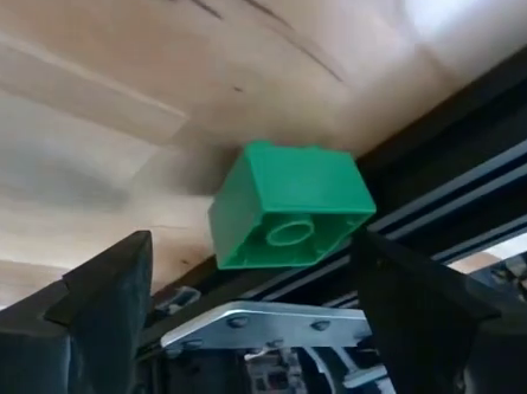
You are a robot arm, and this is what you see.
If I want a cropped picture showing the green square brick at 293,205 without the black metal frame rail at 490,170, should I cut from the right or left side? -> Right
Is the black metal frame rail at 490,170 closer to the image's left edge than to its right edge? -> No
